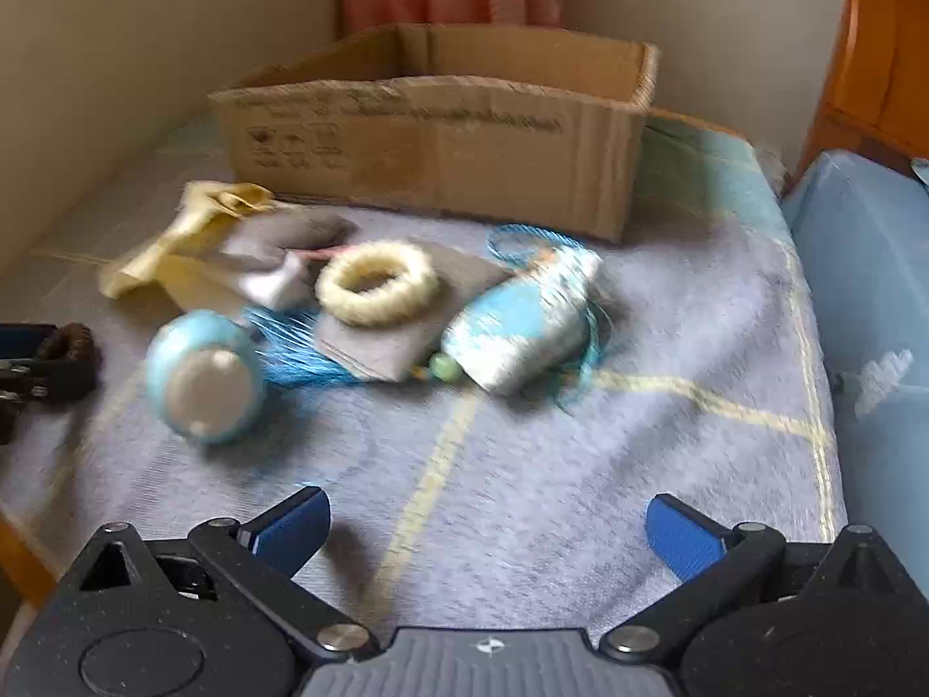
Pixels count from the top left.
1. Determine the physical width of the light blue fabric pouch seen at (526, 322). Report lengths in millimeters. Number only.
41
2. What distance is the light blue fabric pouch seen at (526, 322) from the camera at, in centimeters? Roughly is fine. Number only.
18
